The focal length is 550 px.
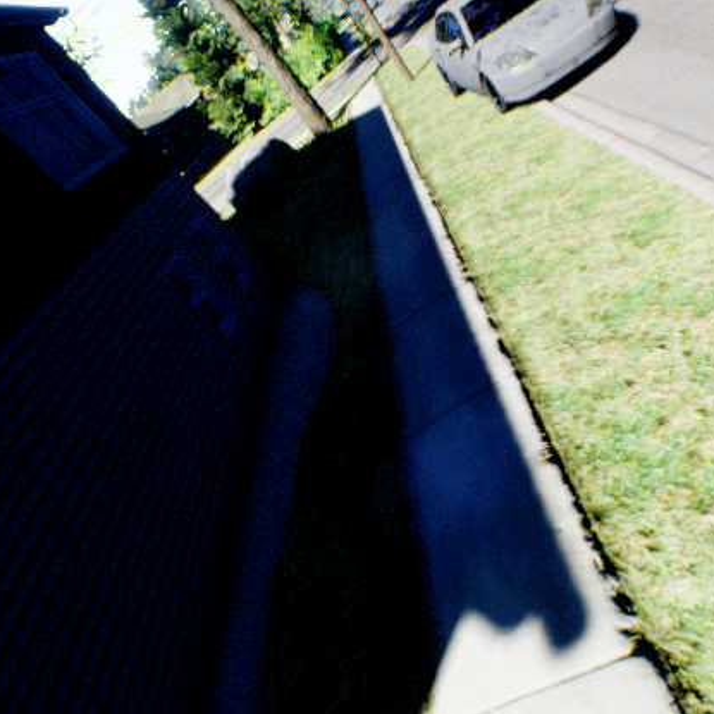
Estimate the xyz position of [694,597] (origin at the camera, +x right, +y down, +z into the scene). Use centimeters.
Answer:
(155, 111, 243)

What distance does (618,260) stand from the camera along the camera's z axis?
441cm

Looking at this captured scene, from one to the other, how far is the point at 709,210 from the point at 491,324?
193 cm

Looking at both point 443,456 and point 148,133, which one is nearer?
point 443,456

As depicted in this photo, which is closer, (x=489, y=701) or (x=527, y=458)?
(x=489, y=701)

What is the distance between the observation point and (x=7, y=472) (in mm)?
5378

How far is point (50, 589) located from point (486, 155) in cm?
739

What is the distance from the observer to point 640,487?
9.71 ft

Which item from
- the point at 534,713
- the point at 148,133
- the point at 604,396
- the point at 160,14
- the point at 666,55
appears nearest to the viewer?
the point at 534,713

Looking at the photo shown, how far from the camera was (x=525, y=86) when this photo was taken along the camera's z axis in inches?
306

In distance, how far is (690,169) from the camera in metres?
4.82

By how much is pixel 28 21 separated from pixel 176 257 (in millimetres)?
4919

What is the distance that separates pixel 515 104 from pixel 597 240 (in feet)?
15.4

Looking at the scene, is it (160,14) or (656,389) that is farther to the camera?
(160,14)

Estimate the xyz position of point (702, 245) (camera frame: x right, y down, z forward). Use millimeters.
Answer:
(2566, -830, 3907)

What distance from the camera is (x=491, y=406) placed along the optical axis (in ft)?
13.8

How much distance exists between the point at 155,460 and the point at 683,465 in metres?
5.95

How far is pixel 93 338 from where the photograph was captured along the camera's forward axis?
731 cm

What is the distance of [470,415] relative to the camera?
169 inches

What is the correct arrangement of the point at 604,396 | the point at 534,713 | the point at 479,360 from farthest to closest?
the point at 479,360
the point at 604,396
the point at 534,713

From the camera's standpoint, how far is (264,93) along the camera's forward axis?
35711 mm

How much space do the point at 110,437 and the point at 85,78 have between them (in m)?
8.26

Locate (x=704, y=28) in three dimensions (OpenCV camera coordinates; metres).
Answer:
(4.32, -4.08, 6.54)
